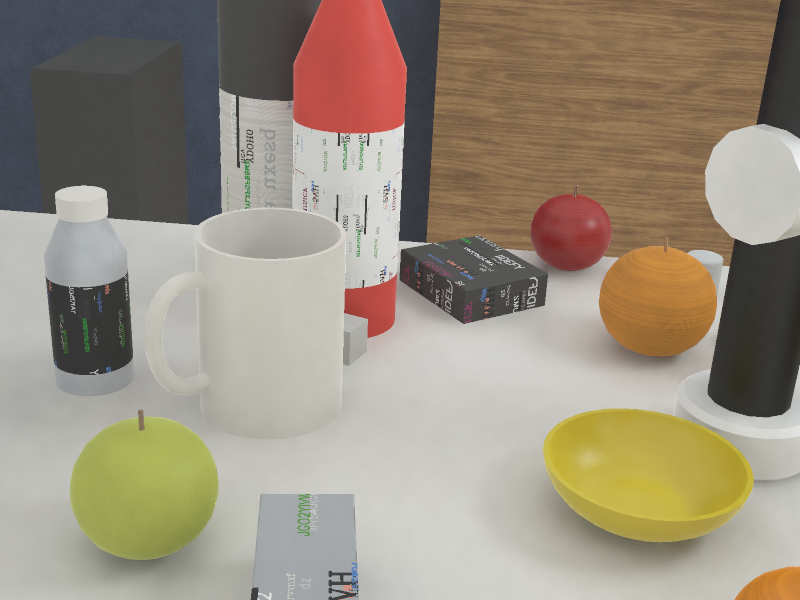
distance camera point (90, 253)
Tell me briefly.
Roughly 64.8 cm from the viewpoint.
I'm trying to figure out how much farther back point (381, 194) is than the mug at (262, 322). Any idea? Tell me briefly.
12.2 cm.
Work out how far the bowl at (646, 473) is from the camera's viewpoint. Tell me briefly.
Looks like 62.1 cm.
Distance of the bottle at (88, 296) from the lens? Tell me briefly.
Depth: 65.5 cm.
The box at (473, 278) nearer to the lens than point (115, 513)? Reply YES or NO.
NO
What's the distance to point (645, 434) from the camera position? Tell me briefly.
I'd estimate 63.1 cm.
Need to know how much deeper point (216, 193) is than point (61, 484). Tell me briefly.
Point (216, 193) sits 228.7 cm further back.
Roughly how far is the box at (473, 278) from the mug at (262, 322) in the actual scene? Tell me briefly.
Close to 24.1 cm.
